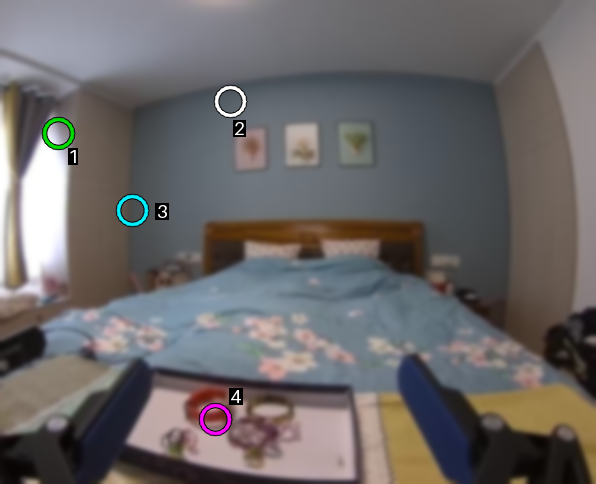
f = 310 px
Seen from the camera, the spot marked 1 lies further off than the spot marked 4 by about 1.70 m.
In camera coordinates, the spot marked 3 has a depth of 2.82 m.
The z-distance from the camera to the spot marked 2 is 2.62 m.
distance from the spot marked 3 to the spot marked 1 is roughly 1.16 m
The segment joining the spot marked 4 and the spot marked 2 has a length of 2.83 m.
